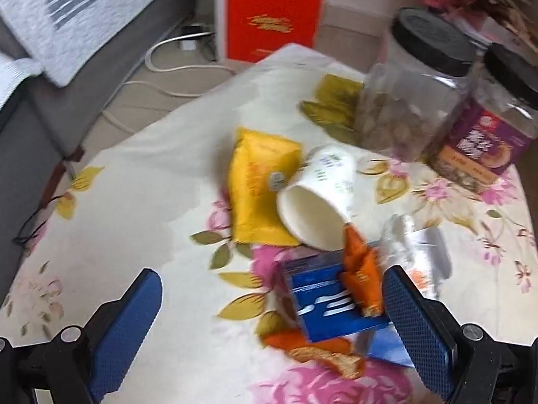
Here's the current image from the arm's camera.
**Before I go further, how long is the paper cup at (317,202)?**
3.8 in

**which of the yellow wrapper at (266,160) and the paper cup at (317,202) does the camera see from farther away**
the yellow wrapper

